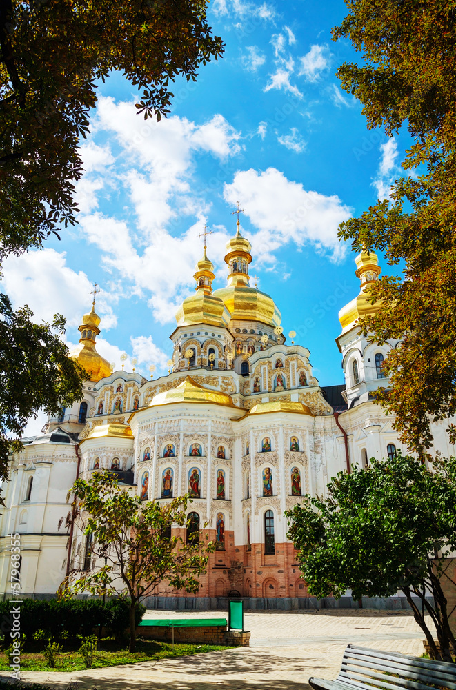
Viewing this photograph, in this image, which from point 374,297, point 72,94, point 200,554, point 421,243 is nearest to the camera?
point 72,94

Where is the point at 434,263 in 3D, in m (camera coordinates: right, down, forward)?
(3.62, -1.42, 9.26)

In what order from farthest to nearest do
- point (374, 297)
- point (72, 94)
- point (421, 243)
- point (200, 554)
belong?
point (200, 554)
point (374, 297)
point (421, 243)
point (72, 94)

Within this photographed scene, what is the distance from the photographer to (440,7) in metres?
8.56

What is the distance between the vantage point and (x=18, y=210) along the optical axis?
882cm

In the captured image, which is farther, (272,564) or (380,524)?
(272,564)

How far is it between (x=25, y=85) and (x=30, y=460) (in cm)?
3213

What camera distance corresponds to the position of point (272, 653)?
11.9 meters

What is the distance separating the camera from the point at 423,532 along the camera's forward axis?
26.2 feet

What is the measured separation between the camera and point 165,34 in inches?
309

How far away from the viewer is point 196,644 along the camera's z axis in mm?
13047

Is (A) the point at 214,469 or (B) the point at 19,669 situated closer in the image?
(B) the point at 19,669

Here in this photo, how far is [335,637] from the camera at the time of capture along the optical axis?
47.4 ft

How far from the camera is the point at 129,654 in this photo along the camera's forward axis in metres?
11.5

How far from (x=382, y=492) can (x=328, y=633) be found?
30.8 ft

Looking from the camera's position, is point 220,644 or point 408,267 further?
point 220,644

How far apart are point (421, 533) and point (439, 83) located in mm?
7433

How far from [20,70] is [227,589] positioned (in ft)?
81.3

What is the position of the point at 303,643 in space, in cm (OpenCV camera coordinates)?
(193, 764, 1349)

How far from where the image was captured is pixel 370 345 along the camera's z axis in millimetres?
28844

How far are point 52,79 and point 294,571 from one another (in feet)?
76.9

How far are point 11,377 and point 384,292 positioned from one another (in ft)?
24.8

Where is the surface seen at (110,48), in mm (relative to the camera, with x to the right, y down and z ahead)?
(-1807, -4566, 8117)
